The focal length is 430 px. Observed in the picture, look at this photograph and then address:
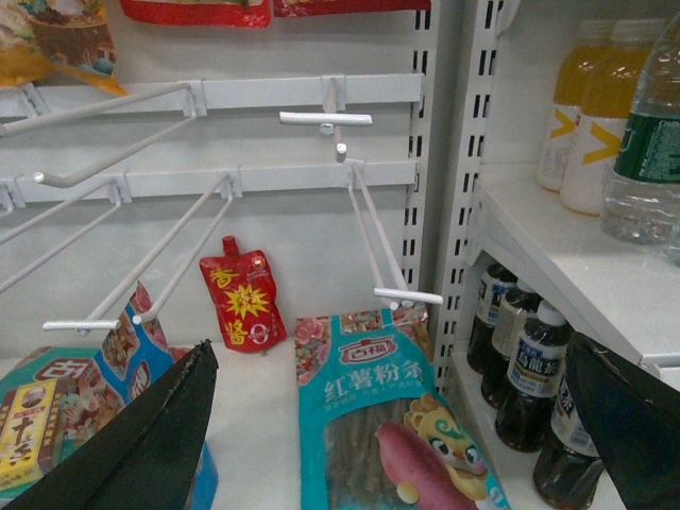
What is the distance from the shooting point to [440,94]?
0.54 meters

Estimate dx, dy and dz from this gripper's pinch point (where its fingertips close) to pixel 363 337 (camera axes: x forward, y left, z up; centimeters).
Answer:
(50.5, -1.2, -7.5)

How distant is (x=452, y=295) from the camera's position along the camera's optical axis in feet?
2.17

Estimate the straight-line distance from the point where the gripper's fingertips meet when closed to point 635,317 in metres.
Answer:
0.28

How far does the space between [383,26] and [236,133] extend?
0.20m

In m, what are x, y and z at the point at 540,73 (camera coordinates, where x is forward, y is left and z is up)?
(0.501, -0.226, 0.232)

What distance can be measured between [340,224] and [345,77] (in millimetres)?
194

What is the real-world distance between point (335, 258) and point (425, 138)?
204 millimetres

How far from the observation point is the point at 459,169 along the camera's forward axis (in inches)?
22.20

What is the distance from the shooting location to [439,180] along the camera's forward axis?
1.973ft

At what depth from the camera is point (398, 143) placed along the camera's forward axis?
0.54 metres

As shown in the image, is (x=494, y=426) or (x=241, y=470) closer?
(x=241, y=470)

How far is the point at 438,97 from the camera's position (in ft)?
1.77

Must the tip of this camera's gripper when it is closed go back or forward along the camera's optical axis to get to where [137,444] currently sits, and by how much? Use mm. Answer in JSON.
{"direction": "back", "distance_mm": 31}

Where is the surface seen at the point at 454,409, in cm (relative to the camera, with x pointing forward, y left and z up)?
(66.2, -16.3, -21.9)

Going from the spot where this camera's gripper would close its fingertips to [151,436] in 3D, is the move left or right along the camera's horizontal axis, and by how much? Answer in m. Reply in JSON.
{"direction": "left", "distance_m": 0.042}

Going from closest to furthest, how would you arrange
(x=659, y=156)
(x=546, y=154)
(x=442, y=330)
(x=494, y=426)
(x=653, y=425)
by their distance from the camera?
1. (x=653, y=425)
2. (x=659, y=156)
3. (x=546, y=154)
4. (x=494, y=426)
5. (x=442, y=330)

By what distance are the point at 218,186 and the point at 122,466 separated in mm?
462

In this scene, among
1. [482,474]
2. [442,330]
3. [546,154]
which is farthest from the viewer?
[442,330]

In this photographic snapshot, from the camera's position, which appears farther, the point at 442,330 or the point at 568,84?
the point at 442,330

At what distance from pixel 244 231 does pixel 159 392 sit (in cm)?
50.6

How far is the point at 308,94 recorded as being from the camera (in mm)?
463

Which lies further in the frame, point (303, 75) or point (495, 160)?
point (495, 160)

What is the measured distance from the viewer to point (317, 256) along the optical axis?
1.989ft

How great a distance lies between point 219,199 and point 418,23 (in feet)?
1.03

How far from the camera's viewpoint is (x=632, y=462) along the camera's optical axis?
3.18 inches

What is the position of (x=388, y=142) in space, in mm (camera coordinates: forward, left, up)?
(532, -49, 157)
